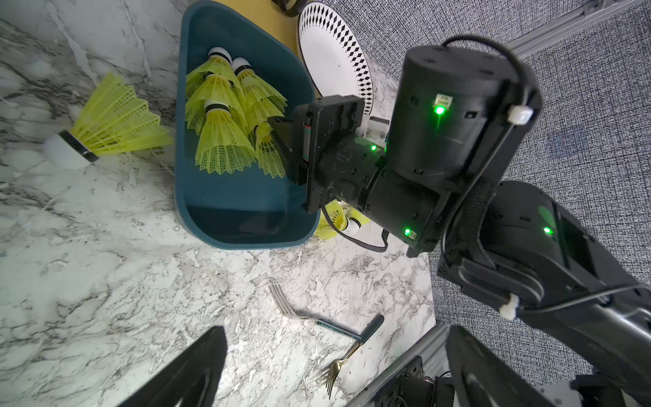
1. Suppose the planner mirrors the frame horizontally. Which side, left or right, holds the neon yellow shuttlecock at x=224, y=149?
right
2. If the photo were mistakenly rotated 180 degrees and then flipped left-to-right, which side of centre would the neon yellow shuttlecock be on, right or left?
left
